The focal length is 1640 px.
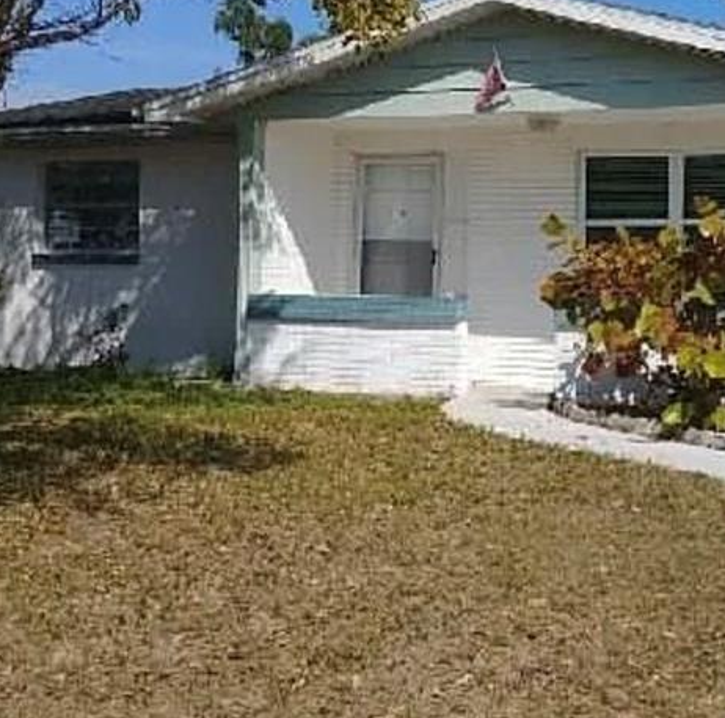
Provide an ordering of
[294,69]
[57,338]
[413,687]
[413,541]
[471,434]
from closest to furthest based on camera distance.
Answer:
[413,687] < [413,541] < [471,434] < [294,69] < [57,338]

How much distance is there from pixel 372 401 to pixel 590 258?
87.9 inches

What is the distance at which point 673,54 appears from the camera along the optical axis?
1277cm

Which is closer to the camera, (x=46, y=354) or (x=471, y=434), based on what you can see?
(x=471, y=434)

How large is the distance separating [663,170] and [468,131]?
183cm

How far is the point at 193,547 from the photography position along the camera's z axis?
756cm

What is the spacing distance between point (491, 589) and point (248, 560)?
1116 millimetres

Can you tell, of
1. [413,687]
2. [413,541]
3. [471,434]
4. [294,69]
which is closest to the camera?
[413,687]

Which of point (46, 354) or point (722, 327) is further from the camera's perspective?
point (46, 354)

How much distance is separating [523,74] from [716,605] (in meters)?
7.26

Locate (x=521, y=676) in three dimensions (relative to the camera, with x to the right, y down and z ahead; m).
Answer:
(0.58, 1.16, 6.07)

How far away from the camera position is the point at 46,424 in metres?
11.5

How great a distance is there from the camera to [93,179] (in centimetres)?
1711

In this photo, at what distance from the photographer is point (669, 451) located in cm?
1089

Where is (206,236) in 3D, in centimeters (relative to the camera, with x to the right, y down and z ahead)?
(-155, -122, 1634)

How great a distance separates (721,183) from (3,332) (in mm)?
7776

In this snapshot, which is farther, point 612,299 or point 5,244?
point 5,244

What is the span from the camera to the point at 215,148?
1630cm

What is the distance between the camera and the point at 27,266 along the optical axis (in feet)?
56.9

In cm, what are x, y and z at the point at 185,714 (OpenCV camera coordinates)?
(-59, 119, 563)

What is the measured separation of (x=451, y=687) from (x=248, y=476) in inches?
139

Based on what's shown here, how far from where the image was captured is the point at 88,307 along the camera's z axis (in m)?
17.0

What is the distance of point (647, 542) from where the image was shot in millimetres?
8000
